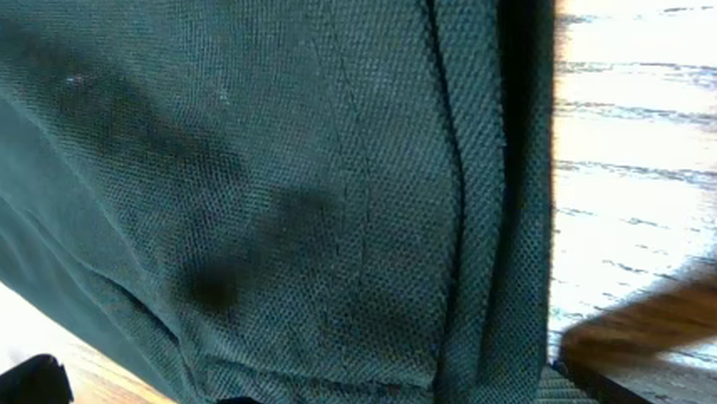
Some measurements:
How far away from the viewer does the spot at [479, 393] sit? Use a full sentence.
From the viewpoint of this photo, the spot at [479, 393] is 11 cm away.
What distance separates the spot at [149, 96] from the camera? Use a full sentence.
Measured from the camera, the spot at [149, 96] is 11 cm away.
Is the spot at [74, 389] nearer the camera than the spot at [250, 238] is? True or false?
False
